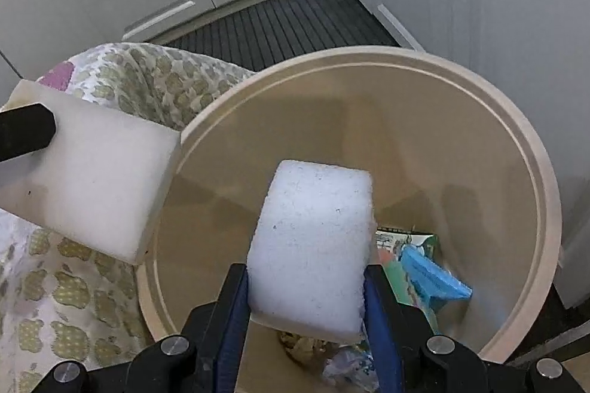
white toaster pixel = not in view
open bin pixel = column 544, row 189
the smaller white foam block at column 314, row 237 measured width = 1.5 inches
